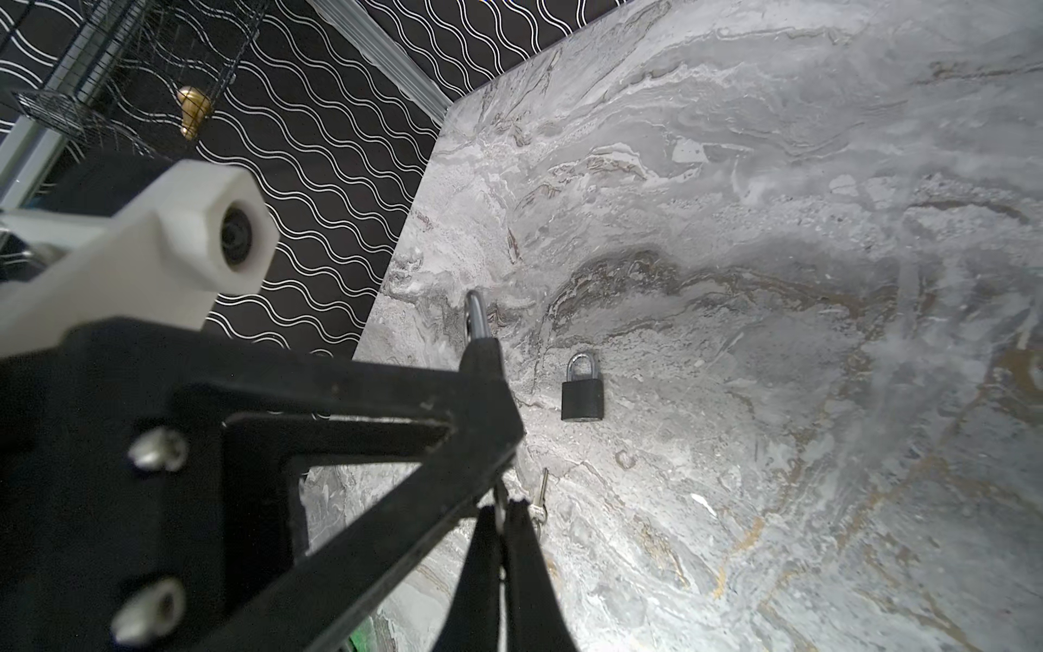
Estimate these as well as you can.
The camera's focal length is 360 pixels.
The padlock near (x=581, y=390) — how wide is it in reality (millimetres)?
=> 32 mm
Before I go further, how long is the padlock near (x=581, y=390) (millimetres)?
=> 55 mm
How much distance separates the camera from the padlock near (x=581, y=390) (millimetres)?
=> 276 mm
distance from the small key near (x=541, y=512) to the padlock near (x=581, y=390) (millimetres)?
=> 91 mm
